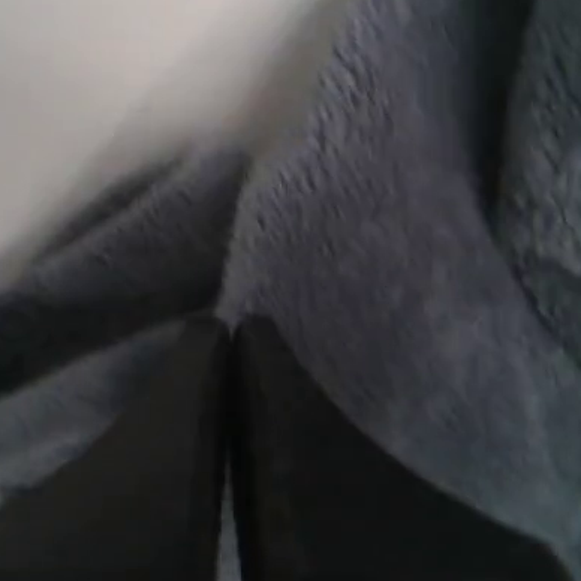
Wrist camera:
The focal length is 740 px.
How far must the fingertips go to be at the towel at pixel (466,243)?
7.1 centimetres

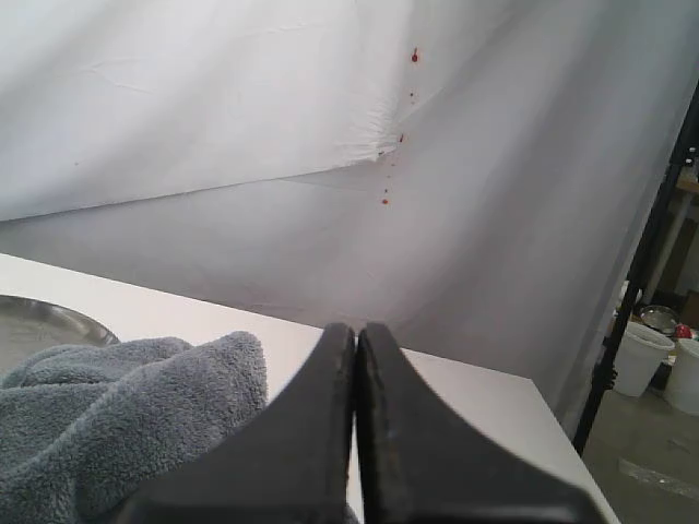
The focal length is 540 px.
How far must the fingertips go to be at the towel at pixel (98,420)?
22.9 centimetres

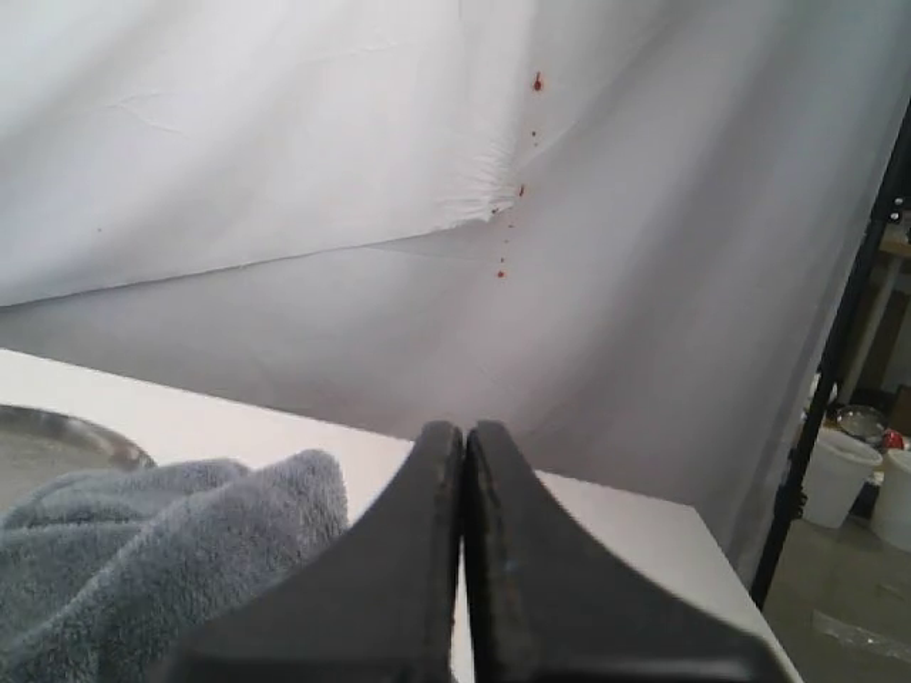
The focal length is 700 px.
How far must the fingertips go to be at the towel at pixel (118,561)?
23.5 centimetres

